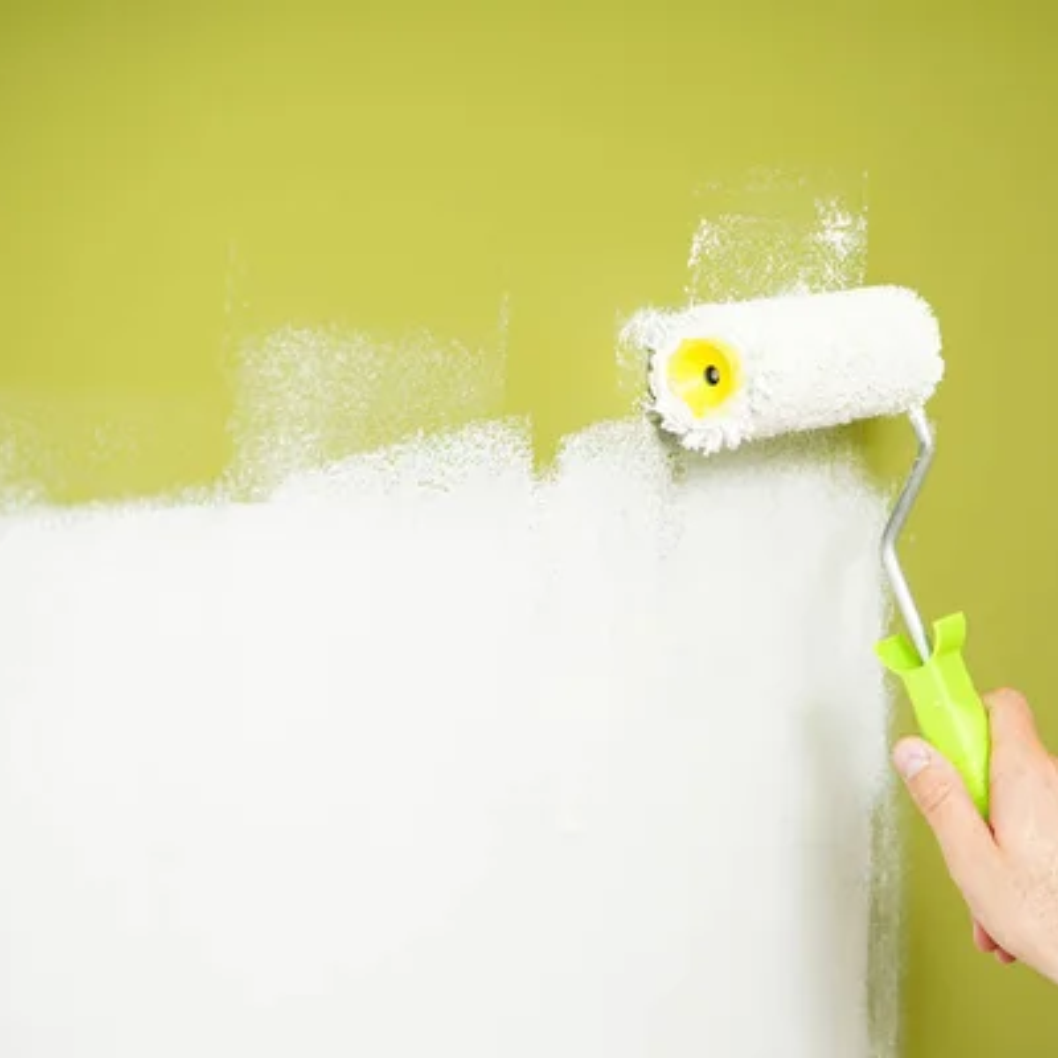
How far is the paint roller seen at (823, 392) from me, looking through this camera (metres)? 1.082 m.
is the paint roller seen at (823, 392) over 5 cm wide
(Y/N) Y.
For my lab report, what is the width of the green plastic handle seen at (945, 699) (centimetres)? 2.9 cm.
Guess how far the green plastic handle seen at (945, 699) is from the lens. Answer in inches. 44.8 in.
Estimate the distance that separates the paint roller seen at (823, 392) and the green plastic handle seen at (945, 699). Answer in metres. 0.158 m.
